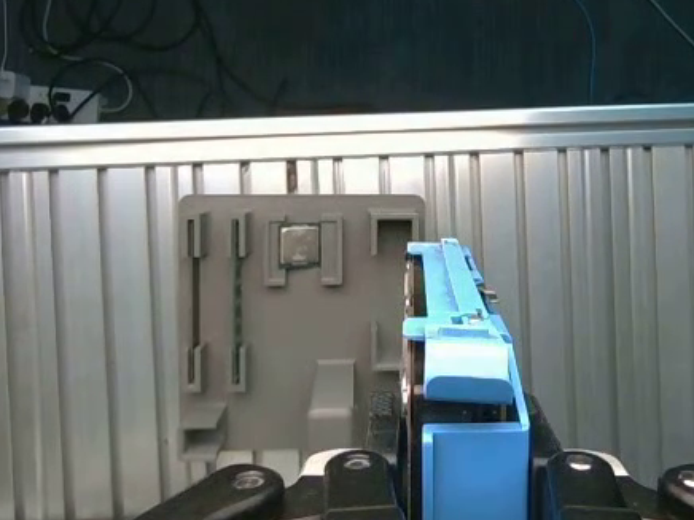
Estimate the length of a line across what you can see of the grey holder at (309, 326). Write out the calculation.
Real size ≈ 22.2 cm
Opposite edges: (300, 196), (300, 455)
Apparent size = 455 − 196 = 259 px
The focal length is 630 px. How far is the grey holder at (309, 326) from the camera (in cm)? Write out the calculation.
Distance = focal length × real size / apparent size = 630 × 22.2 / 259 = 54.0 cm
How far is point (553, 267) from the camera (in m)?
0.56
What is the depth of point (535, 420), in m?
0.12
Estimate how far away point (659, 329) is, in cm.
57.0
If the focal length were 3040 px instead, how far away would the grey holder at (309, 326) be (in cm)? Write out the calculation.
Distance = focal length × real size / apparent size = 3040 × 22.2 / 259 = 260.6 cm
